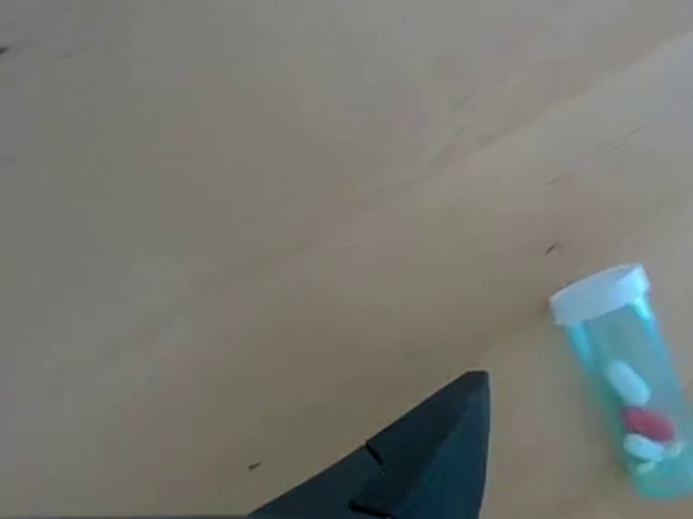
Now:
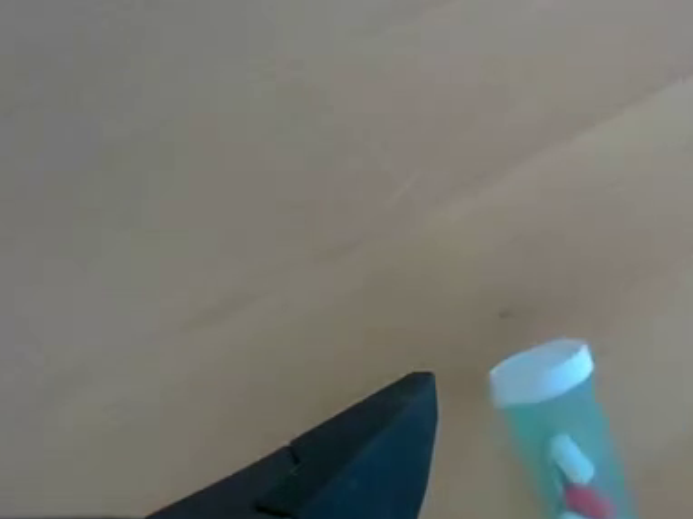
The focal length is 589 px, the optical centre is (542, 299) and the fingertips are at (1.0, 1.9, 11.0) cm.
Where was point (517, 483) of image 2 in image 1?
[583, 404]
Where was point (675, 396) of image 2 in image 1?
out of view
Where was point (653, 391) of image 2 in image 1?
out of view
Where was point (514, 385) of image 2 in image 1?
[576, 305]
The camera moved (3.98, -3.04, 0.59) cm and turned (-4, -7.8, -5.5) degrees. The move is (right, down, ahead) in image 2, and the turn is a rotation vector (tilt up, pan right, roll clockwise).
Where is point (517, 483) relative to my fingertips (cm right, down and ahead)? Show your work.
In image 1: (583, 404)
Lens distortion: small
Without the rotation = (583, 404) rotated by (4, 7.8, 5.5) degrees = (655, 371)
Shift in x = 655 − 517 = 138 px
Pixels from centre = 655 − 542 = 113 px
Depth = (focal length × move right − pixels from centre × move ahead) ÷ shift = (589 × 3.98 − 113 × 0.59) ÷ 138 = (2344.22 − 66.67) ÷ 138 = 2277.55 ÷ 138 = 16.5 cm
Right of the camera = (x − centre x) × depth ÷ focal length = (517 − 542) × 16.5 ÷ 589 = -0.7 cm
Down from the camera = (y − centre y) × depth ÷ focal length = (483 − 299) × 16.5 ÷ 589 = 5.2 cm
From the fingertips = (right, down, depth) − fingertips = (-0.7, 5.2, 16.5) − (1.0, 1.9, 11.0) = (-1.7, 3.3, 5.5) cm
Would closing now pinch that exact spot? no
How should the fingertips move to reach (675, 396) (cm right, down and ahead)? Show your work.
In image 1: out of view, so can't triangulate
Depth ≈ 17.9 cm
Right of the camera = (x − centre x) × depth ÷ focal length = (675 − 542) × 17.9 ÷ 589 = 4.0 cm
Down from the camera = (y − centre y) × depth ÷ focal length = (396 − 299) × 17.9 ÷ 589 = 2.9 cm
From the fingertips = (right, down, depth) − fingertips = (4.0, 2.9, 17.9) − (1.0, 1.9, 11.0) = (3.0, 1.0, 6.9) cm
Would closing now pinch that exact spot? no
